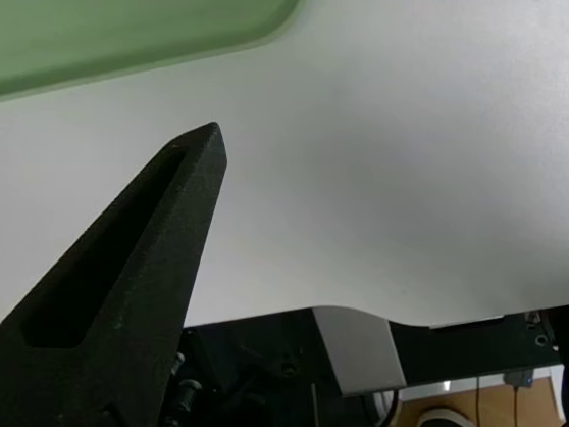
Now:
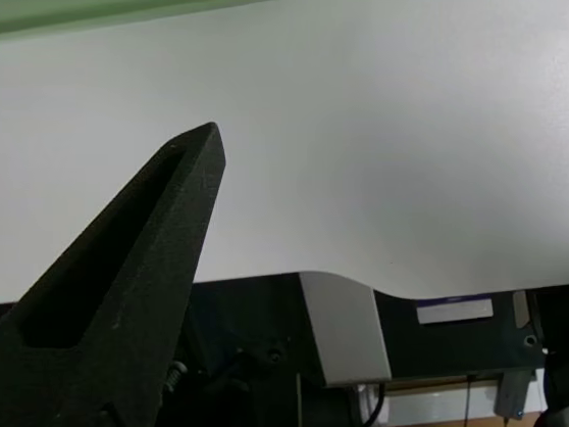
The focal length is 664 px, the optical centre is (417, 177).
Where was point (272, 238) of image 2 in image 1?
[280, 277]
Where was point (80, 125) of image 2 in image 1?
[74, 180]
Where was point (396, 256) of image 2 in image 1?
[406, 287]
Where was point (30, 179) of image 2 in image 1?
[28, 235]
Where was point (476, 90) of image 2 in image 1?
[478, 121]
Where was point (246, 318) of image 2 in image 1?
[257, 336]
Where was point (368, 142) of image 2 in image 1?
[371, 179]
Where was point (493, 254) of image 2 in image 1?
[504, 279]
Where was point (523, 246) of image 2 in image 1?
[534, 269]
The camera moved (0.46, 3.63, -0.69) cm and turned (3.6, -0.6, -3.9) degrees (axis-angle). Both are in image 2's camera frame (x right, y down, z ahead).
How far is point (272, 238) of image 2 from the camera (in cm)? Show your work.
Match in image 1: (280, 277)
Lens distortion: small
Corrected for the turn = (280, 277) rotated by (-3.6, 0.6, 3.9) degrees = (278, 310)
Shift in y = 310 − 238 = 72 px
Pixels from centre = 310 − 177 = 133 px
Depth = (focal length × move down − pixels from centre × move ahead) / shift = (664 × 3.63 − 133 × (-0.69)) / 72 = (2410.32 − (-91.77)) / 72 = 2502.09 / 72 = 34.8 cm
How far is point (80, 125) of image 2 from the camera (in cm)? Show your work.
Match in image 1: (74, 180)
Lens distortion: small
Corrected for the turn = (74, 180) rotated by (-3.6, 0.6, 3.9) degrees = (82, 199)
Shift in y = 199 − 125 = 74 px
Pixels from centre = 199 − 177 = 22 px
Depth = (focal length × move down − pixels from centre × move ahead) / shift = (664 × 3.63 − 22 × (-0.69)) / 74 = (2410.32 − (-15.18)) / 74 = 2425.5 / 74 = 32.8 cm
